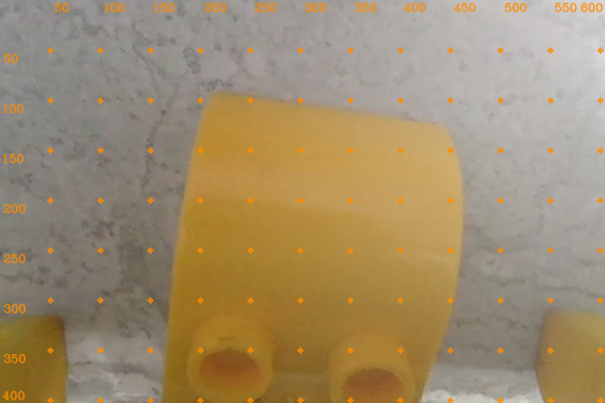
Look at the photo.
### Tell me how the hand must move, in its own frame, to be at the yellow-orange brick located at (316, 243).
1 millimetre right, 31 millimetres up and 15 millimetres back, relative to the hand.

